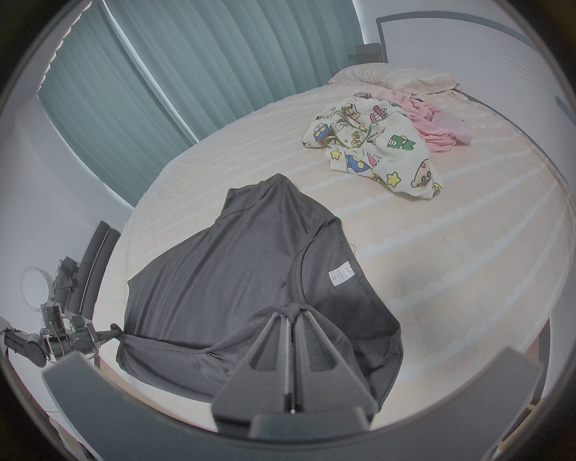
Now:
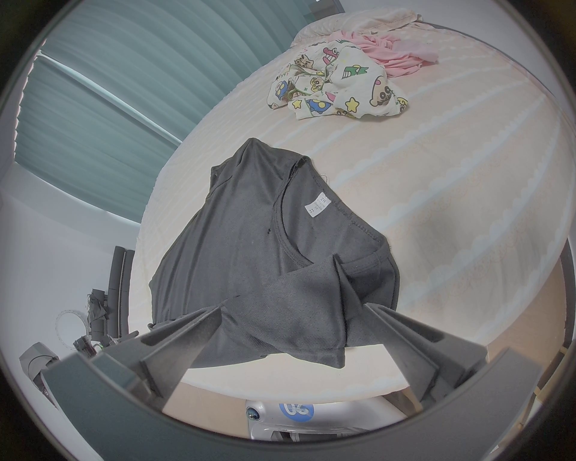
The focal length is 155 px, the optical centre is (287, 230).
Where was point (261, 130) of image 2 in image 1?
[290, 166]
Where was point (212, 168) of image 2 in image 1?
[230, 190]
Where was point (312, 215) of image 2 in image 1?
[334, 283]
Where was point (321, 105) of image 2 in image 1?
[360, 165]
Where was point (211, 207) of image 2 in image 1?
[220, 232]
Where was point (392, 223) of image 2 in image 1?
[405, 308]
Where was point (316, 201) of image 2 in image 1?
[339, 269]
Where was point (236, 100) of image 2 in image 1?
[265, 121]
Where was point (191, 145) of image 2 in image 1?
[208, 150]
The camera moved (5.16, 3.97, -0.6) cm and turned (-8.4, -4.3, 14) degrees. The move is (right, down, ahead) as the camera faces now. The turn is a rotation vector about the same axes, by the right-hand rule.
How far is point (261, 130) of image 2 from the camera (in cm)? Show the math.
In image 1: (290, 166)
Lens distortion: too large to triangulate
Depth by eye ~ 33.9 cm
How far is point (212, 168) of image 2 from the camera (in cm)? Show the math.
In image 1: (230, 190)
Lens distortion: too large to triangulate
Depth by eye ~ 34.2 cm
